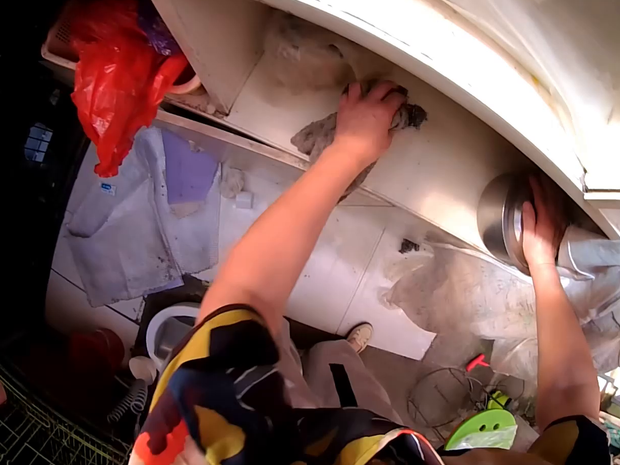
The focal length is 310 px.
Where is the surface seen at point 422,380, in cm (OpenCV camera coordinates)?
(51.1, 69.1, 127.4)

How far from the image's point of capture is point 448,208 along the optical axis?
20.58 inches

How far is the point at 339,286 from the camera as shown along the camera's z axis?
1243mm

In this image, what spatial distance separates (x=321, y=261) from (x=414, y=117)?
34.97 inches

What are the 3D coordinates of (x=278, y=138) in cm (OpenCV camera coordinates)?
(-5.2, -15.1, 48.8)

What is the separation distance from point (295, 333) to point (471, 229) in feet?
3.002

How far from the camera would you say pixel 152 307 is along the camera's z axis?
115.4cm

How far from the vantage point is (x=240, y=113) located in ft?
1.565

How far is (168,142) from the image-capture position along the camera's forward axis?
107.8 cm

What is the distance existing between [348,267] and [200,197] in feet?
2.107

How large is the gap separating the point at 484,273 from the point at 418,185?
0.845 feet

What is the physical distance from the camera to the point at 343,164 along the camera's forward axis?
36.2cm

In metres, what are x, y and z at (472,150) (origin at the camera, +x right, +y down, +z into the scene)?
(0.299, -0.155, 0.511)

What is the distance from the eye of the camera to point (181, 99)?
463 mm

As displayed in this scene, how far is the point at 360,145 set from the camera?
37.4 cm

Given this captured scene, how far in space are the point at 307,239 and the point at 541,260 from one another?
14.74 inches

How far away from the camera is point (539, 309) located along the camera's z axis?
36.2 cm
